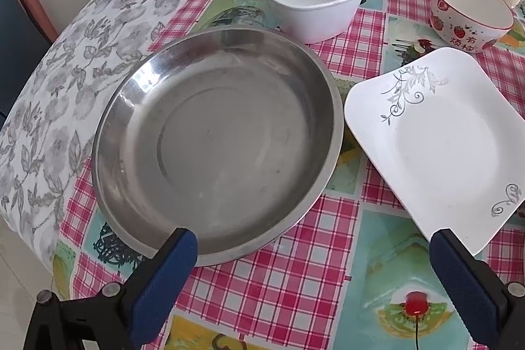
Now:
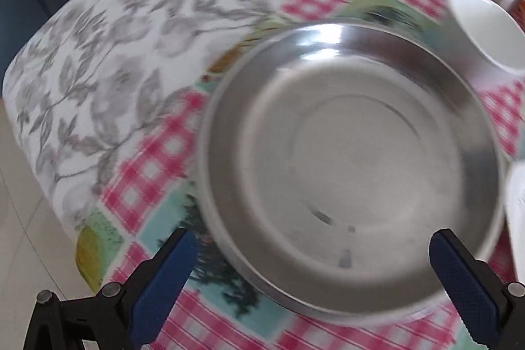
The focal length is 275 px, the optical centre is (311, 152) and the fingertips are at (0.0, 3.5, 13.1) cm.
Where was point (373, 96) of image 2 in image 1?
[214, 86]
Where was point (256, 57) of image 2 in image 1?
[117, 100]
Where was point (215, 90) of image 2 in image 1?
[99, 135]
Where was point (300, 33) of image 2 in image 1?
[143, 69]
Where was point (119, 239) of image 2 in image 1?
[73, 254]
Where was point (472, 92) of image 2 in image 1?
[294, 43]
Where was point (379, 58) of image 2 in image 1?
[212, 55]
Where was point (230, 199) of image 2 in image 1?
[122, 199]
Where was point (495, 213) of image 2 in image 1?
[334, 133]
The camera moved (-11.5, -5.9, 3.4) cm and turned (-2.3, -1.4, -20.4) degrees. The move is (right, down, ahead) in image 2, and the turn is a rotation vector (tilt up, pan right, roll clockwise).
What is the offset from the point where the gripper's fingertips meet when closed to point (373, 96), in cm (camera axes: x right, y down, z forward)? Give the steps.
Match in image 1: (214, 86)
Lens distortion: small
With the camera's turn undone = (214, 86) rotated by (2.3, 1.4, 20.4) degrees = (251, 46)
Parallax in x = 251 - 373 = -122 px
Pixels from centre = 251 - 311 = -60 px
Depth = (focal length * move right - pixels from centre * move ahead) / parallax = (275 * (-11.5) - (-60) * 3.4) / (-122) = (-3162.5 - (-204)) / (-122) = -2958.5 / (-122) = 24.2 cm
Right of the camera ≈ 5.7 cm
Down from the camera ≈ -5.1 cm
Offset = (right, down, depth) - fingertips = (5.7, -5.1, 24.2) - (0.0, 3.5, 13.1) = (5.7, -8.6, 11.1) cm
Between the fingers? no
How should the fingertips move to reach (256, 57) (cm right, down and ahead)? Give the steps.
Match in image 1: (117, 100)
Lens distortion: too large to triangulate
Estimated depth ≈ 20.1 cm
Right of the camera ≈ -4.2 cm
Down from the camera ≈ -7.3 cm
Offset = (right, down, depth) - fingertips = (-4.2, -7.3, 20.1) - (0.0, 3.5, 13.1) = (-4.2, -10.8, 7.0) cm
Between the fingers? no
